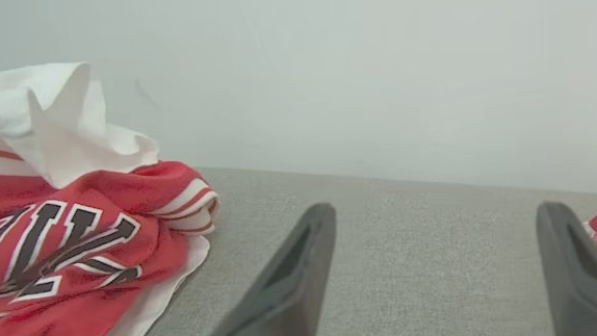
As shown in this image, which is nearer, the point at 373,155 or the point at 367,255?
the point at 367,255

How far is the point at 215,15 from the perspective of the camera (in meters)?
0.640

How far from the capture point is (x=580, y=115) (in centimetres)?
58.1

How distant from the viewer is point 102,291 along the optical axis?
0.286 m

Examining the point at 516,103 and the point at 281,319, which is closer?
the point at 281,319

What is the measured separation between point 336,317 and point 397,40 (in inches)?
15.79

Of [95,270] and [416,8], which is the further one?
[416,8]

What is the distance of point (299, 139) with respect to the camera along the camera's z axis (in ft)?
2.198

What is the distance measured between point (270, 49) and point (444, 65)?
0.207 meters

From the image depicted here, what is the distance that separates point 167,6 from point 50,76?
1.189 feet

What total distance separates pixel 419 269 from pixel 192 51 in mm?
438

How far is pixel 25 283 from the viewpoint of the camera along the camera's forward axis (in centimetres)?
27.9

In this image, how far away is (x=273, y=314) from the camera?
0.081 m

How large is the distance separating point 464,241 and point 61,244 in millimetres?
247

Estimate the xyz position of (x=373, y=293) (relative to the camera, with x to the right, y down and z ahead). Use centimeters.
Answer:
(4.6, 7.8, 31.0)

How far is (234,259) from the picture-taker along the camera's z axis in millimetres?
363

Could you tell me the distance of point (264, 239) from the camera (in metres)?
0.383

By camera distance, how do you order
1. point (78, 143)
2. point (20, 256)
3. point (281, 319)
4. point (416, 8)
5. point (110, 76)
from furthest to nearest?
1. point (110, 76)
2. point (416, 8)
3. point (78, 143)
4. point (20, 256)
5. point (281, 319)

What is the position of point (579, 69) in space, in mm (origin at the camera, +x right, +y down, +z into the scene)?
(336, -124, 563)

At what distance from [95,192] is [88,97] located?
0.236ft

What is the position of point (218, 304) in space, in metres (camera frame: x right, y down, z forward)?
(-0.046, 0.082, 0.318)

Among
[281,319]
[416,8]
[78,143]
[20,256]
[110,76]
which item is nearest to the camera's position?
[281,319]

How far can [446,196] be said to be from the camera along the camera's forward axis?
441 millimetres
